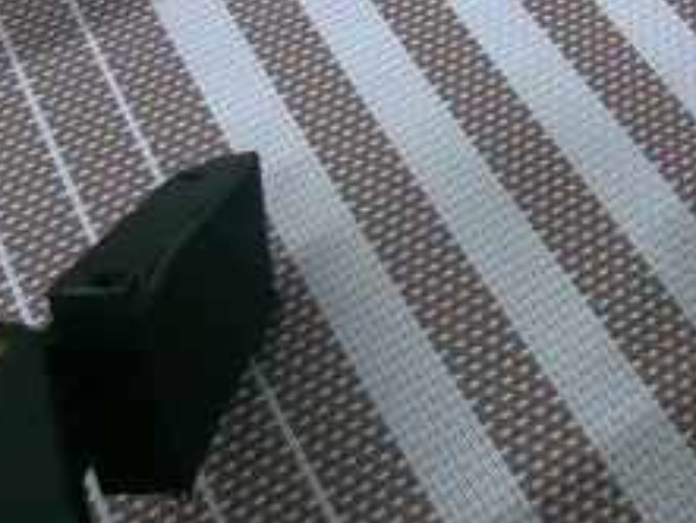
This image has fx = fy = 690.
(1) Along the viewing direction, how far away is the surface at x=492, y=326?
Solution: 99 millimetres
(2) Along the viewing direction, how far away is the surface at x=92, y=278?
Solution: 69 millimetres
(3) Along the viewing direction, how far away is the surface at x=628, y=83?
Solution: 108 millimetres
